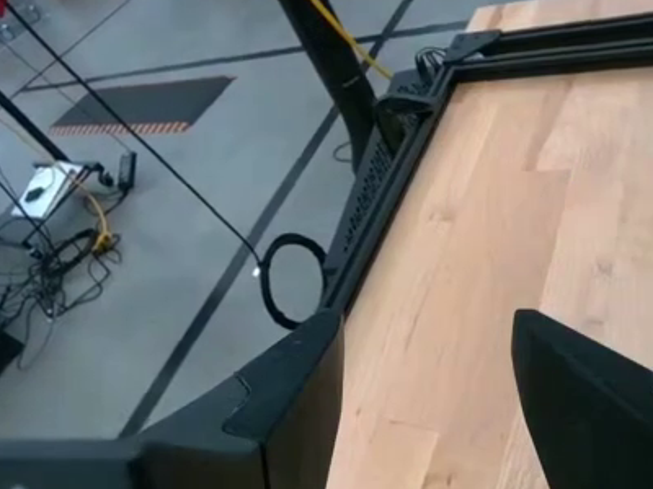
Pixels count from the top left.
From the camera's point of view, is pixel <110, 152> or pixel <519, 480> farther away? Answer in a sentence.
Out of pixel <519, 480> and pixel <110, 152>, the one further from the camera is pixel <110, 152>.
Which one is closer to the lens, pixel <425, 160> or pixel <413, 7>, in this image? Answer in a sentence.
Between pixel <425, 160> and pixel <413, 7>, the one that comes first in depth is pixel <425, 160>.
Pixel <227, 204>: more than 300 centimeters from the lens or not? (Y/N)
N
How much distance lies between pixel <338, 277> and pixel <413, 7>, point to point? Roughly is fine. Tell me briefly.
Straight-line distance, pixel <338, 277> to pixel <413, 7>: 277 centimeters.
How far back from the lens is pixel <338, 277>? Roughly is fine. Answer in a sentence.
From where the picture was taken, pixel <338, 277> is about 47 centimeters away.
